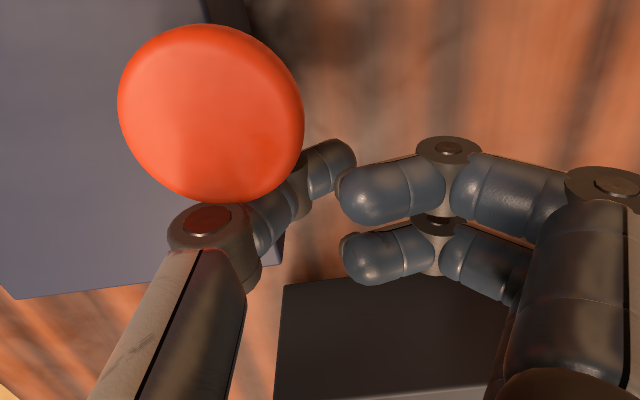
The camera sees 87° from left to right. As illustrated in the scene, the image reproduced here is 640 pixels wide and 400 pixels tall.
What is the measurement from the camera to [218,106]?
76 mm

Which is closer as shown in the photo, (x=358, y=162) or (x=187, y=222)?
(x=187, y=222)

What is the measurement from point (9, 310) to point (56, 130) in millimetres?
212

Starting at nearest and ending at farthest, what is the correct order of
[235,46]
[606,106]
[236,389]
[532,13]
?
[235,46] → [532,13] → [606,106] → [236,389]

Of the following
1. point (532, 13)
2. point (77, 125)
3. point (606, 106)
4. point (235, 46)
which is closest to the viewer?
point (235, 46)

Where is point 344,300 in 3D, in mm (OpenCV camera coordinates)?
(15, 62, 209)

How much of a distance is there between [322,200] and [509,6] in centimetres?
12.5

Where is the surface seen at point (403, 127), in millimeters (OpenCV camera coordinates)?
(42, -37, 172)

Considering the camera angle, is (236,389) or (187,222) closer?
(187,222)

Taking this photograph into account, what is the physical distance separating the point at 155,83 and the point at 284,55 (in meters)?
0.091

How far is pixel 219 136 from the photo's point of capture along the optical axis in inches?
3.15

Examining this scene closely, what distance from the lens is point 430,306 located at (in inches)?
7.70

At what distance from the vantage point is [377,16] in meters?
0.145

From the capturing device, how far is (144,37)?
94 mm

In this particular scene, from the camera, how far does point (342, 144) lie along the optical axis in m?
0.119

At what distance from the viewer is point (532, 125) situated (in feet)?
0.567

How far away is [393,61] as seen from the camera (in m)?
0.155

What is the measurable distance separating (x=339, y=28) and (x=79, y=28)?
0.096 m

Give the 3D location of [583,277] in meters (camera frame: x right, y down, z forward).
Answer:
(0.039, 0.011, 0.050)

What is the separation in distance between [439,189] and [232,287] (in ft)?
0.175

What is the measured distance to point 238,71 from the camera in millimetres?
72

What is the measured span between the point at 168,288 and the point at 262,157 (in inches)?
1.41

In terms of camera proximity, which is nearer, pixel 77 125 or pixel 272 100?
pixel 272 100
